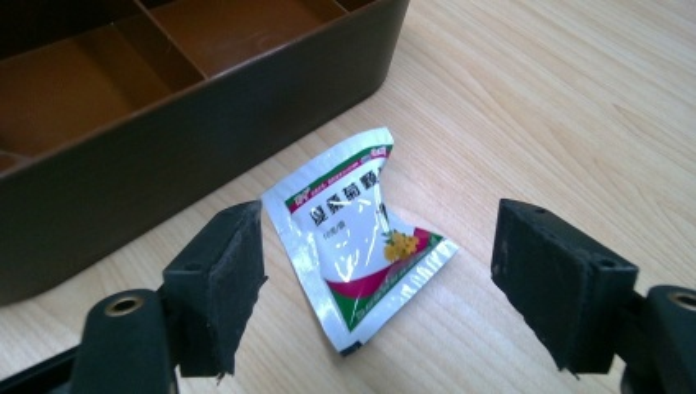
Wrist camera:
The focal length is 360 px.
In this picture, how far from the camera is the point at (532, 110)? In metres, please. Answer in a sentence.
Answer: From the lens, the point at (532, 110) is about 0.224 metres away.
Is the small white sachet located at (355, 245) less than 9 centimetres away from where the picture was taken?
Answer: No
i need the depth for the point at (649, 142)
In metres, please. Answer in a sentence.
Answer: The point at (649, 142) has a depth from the camera of 0.226 metres.
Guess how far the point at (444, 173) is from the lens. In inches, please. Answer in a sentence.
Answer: Relative to the camera, the point at (444, 173) sits at a depth of 7.6 inches.
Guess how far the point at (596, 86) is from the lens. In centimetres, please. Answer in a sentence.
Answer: The estimated depth of the point at (596, 86) from the camera is 24.4 centimetres.
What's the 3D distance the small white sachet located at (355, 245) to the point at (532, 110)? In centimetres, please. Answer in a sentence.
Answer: The actual distance between the small white sachet located at (355, 245) and the point at (532, 110) is close to 15.5 centimetres.
